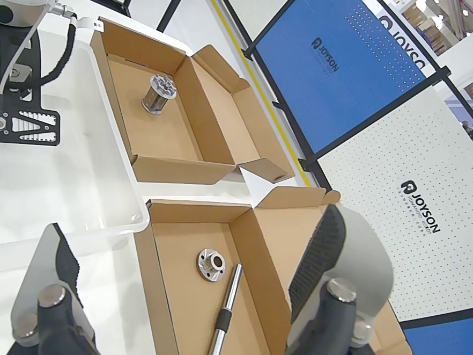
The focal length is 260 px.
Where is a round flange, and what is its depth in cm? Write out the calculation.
Position in the image: (211, 262)
Edges: (203, 249), (218, 279)
Size in pixels = √((218 − 203)² + (279 − 249)²) = 34 px
Physical size ≈ 5.3 cm
Depth = focal length × physical size ÷ size in pixels = 260 × 5.3 ÷ 34 = 40.5 cm
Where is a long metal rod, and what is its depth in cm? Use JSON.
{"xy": [224, 314], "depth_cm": 37.6}
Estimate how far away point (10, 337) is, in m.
0.247
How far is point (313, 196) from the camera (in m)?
0.533
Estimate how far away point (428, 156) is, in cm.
166.6
